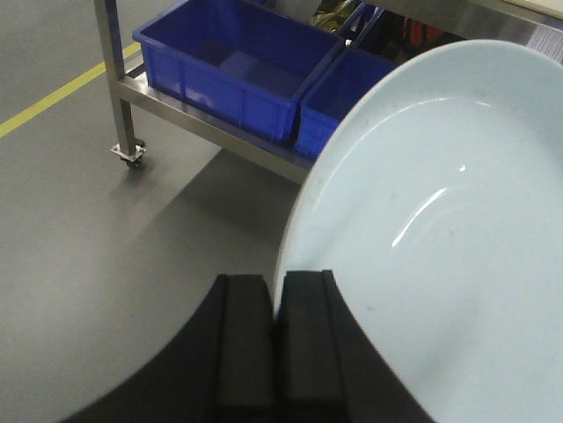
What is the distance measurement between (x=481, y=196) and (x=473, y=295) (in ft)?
0.13

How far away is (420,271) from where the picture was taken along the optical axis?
0.16 metres

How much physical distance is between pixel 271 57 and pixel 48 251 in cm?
86.6

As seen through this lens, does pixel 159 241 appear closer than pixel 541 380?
No

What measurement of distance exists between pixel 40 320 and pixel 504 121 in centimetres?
121.3

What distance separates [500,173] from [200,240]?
121.8 cm

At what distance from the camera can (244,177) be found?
5.064 feet

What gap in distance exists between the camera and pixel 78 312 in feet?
3.74

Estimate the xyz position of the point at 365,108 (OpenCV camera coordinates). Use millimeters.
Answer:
(30, -27, 139)

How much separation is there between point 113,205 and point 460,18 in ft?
3.63

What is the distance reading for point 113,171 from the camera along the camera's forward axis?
1.48 m

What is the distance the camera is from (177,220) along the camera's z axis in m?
1.38

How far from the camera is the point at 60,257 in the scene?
48.78 inches

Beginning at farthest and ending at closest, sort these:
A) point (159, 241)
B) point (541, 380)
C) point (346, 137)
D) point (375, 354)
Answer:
point (159, 241) > point (541, 380) > point (346, 137) > point (375, 354)

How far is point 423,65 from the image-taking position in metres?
0.15

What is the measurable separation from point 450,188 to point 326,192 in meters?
0.06

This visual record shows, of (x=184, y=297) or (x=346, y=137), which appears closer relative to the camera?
(x=346, y=137)

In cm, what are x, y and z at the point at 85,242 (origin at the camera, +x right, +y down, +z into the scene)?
(-55.0, 14.4, 128.2)

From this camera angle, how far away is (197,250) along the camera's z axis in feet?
4.31

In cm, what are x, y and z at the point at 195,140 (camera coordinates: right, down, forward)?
(-29.0, -20.2, 163.7)

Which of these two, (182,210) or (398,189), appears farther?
(182,210)

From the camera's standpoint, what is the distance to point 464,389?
158mm

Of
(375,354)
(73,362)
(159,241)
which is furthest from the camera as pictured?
(159,241)
